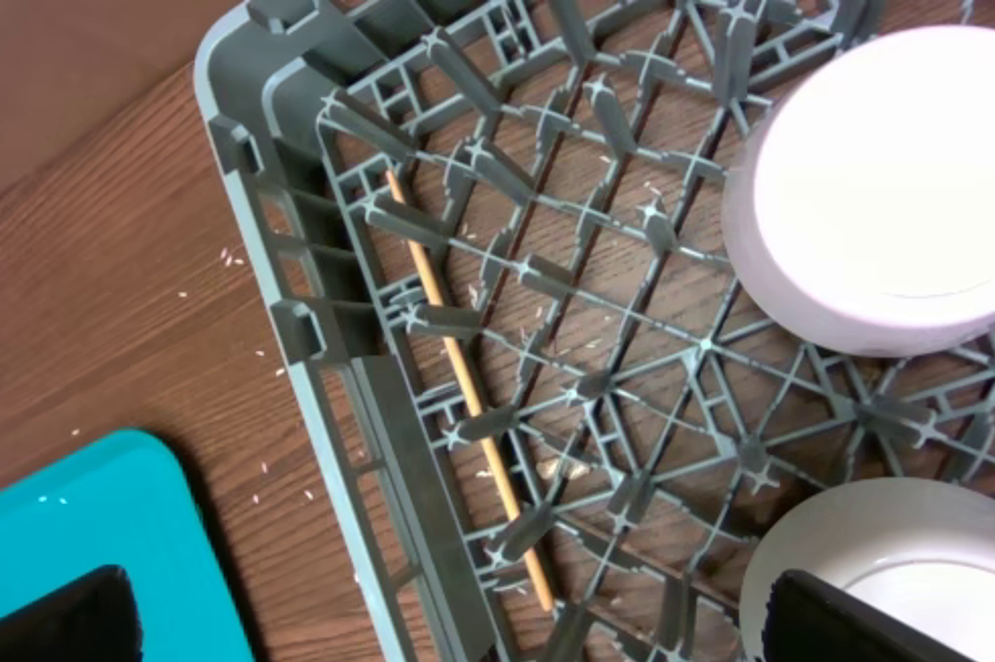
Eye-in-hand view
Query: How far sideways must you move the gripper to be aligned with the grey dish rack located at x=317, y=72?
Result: Left 0.072 meters.
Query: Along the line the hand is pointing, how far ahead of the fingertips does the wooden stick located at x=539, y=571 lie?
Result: 0.181 meters.
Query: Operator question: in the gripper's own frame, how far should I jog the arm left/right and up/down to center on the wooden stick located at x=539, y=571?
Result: Right 0.043 meters, then down 0.157 meters.
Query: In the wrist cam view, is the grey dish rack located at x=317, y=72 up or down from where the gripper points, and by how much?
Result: Up 0.067 meters.
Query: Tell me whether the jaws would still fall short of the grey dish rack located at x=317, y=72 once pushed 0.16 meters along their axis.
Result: Yes.
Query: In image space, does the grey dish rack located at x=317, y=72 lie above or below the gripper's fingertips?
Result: Above.
